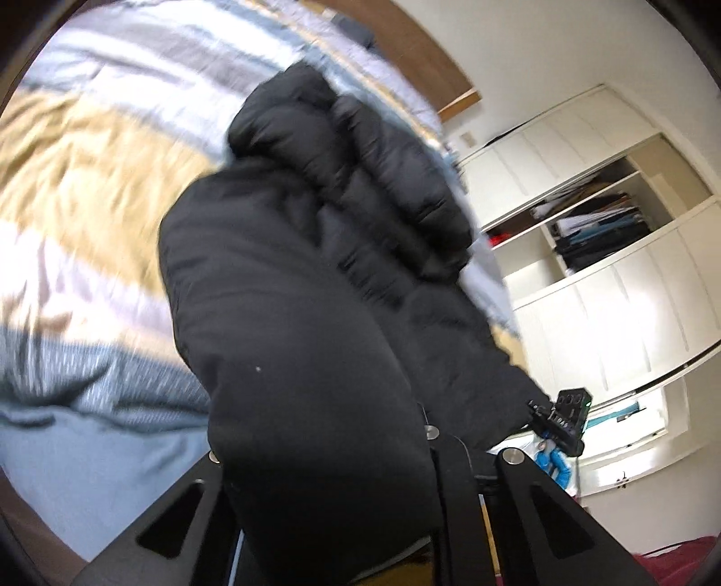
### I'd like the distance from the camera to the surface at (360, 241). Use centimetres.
29.7

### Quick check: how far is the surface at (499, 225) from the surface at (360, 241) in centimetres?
200.5

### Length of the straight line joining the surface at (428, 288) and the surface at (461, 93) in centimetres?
206.9

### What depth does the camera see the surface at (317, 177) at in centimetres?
26.9

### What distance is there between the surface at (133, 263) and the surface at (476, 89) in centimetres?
237.5

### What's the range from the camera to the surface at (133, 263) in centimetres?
16.3

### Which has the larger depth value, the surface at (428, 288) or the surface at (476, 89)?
surface at (476, 89)

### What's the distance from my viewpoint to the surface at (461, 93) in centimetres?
154.1

